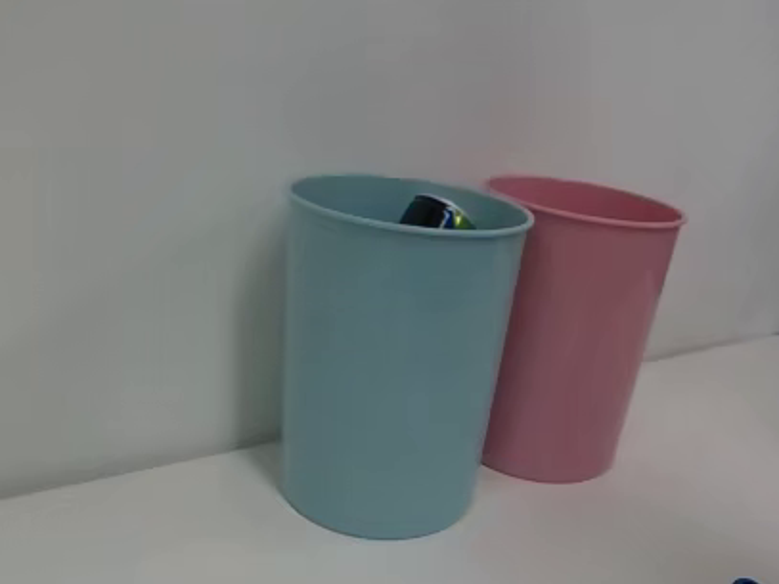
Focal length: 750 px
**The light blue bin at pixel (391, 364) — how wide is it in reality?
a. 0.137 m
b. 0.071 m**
a

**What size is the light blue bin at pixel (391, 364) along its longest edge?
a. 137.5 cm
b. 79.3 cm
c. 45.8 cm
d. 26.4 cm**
d

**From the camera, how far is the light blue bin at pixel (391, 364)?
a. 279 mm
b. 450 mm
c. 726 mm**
b

